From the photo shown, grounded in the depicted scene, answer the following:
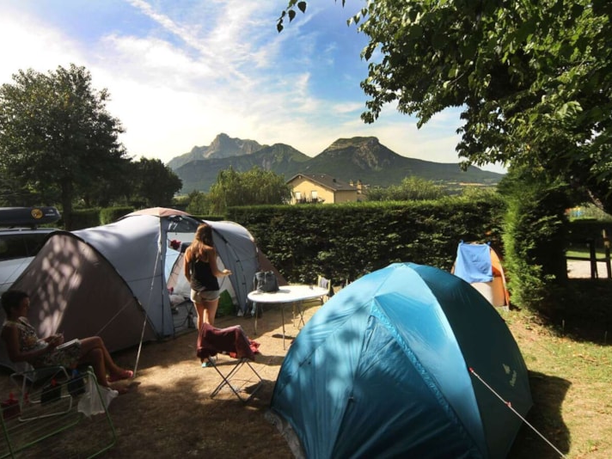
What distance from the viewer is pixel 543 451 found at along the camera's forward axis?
3085 millimetres

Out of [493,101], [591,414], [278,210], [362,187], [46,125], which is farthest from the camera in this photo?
[362,187]

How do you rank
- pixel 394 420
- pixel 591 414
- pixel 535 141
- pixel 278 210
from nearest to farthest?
1. pixel 394 420
2. pixel 591 414
3. pixel 535 141
4. pixel 278 210

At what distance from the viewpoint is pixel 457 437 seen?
2.67m

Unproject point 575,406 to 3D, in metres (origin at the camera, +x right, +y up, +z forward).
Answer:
(2.87, -1.89, 3.73)

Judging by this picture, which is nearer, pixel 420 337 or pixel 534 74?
pixel 420 337

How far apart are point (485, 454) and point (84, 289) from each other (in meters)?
5.34

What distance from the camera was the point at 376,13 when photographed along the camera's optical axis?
5935mm

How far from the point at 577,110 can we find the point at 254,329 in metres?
6.18

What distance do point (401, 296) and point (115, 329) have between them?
4.41 m

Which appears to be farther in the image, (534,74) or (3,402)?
(534,74)

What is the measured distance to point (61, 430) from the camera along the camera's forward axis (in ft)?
10.4

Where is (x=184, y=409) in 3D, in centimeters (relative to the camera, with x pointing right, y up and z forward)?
(-136, -202, 400)

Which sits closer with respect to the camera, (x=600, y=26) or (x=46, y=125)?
(x=600, y=26)

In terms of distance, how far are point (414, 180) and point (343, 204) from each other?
6535 cm

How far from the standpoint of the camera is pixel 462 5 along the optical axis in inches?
86.8

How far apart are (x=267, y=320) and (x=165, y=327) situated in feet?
6.71

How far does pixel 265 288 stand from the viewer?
6.06 m

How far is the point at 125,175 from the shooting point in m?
30.6

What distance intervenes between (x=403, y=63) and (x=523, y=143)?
9.14 feet

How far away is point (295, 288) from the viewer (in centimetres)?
637

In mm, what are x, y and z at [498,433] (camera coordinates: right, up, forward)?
(1543, -1640, 2823)

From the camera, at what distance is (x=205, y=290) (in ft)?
17.3
